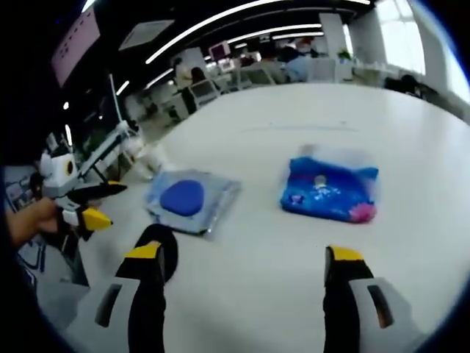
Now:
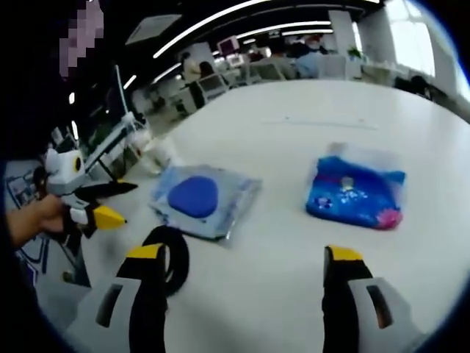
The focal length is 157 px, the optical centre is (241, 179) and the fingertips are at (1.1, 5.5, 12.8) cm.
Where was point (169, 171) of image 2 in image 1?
[160, 176]
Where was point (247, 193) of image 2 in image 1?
[228, 193]
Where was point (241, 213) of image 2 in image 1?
[223, 211]
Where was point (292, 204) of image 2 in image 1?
[269, 202]
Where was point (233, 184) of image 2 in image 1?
[217, 186]
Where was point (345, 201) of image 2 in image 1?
[318, 197]
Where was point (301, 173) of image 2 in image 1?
[277, 173]
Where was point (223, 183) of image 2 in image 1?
[209, 185]
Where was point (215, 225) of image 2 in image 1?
[200, 221]
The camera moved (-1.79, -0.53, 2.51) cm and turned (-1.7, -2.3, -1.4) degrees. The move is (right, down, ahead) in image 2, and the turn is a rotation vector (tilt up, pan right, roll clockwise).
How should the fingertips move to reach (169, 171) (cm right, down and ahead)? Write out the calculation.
In image 1: (160, 176)
Lens distortion: small
Without the rotation = (160, 176) rotated by (1.7, 2.3, 1.4) degrees = (168, 170)
Shift in x = 168 - 169 = -1 px, too small to triangulate
Depth by eye: about 31.3 cm
Right of the camera: about -15.8 cm
Down from the camera: about -1.7 cm
Offset = (right, down, depth) - fingertips = (-15.8, -1.7, 31.3) - (1.1, 5.5, 12.8) = (-16.9, -7.2, 18.5) cm
Between the fingers? no
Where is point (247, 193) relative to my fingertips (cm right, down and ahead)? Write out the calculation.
In image 1: (228, 193)
Lens distortion: small
Without the rotation = (228, 193) rotated by (1.7, 2.3, 1.4) degrees = (234, 188)
Shift in x = 234 - 247 = -13 px
Pixels from centre = 234 - 241 = -7 px
Depth = (focal length * move right - pixels from centre * move ahead) / shift = (157 * (-1.79) - (-7) * 2.51) / (-13) = (-281.03 - (-17.57)) / (-13) = -263.46 / (-13) = 20.3 cm
Right of the camera = (x - centre x) * depth / focal length = (247 - 241) * 20.3 / 157 = 0.8 cm
Down from the camera = (y - centre y) * depth / focal length = (193 - 179) * 20.3 / 157 = 1.8 cm
Offset = (right, down, depth) - fingertips = (0.8, 1.8, 20.3) - (1.1, 5.5, 12.8) = (-0.3, -3.7, 7.5) cm
Between the fingers? no
